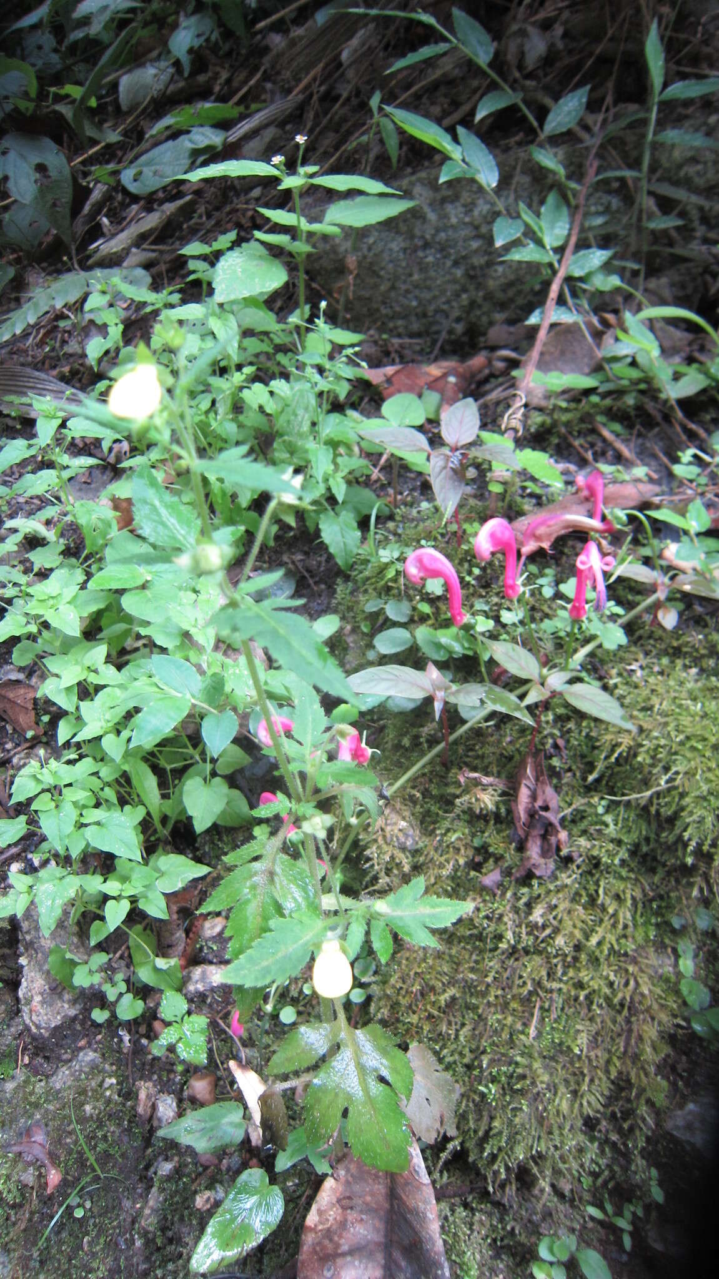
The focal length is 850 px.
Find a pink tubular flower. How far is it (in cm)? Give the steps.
Location: (499, 543)
Endpoints: (488, 519), (516, 597)
Size in the image = √((516 - 488)² + (597 - 519)²) = 83 px
True size ≈ 3.0 cm
Distance from the camera = focal length × true size / size in the image = 850 × 3.0 / 83 = 30.7 cm
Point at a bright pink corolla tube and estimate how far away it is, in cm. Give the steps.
Location: (436, 568)
Endpoints: (415, 551), (466, 619)
Size in the image = √((466 - 415)² + (619 - 551)²) = 85 px
True size ≈ 3.0 cm
Distance from the camera = focal length × true size / size in the image = 850 × 3.0 / 85 = 30.0 cm
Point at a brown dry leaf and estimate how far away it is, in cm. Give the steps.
Location: (536, 817)
Endpoints: (530, 751), (541, 877)
Size in the image = √((541 - 530)² + (877 - 751)²) = 126 px
True size ≈ 4.4 cm
Distance from the camera = focal length × true size / size in the image = 850 × 4.4 / 126 = 29.7 cm
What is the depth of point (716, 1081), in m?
0.291
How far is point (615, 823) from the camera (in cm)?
30.2
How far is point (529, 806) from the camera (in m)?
0.295
